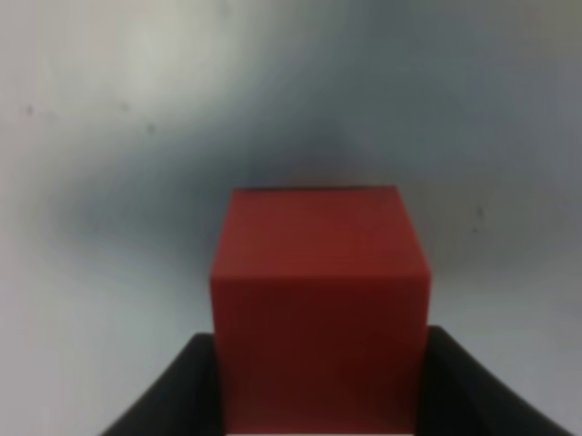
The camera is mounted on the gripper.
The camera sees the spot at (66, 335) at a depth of 17 cm.
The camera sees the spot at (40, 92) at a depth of 15 cm.
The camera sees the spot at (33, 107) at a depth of 15 cm.
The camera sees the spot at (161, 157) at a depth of 15 cm.
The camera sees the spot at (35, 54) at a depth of 14 cm.
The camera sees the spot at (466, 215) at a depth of 16 cm.
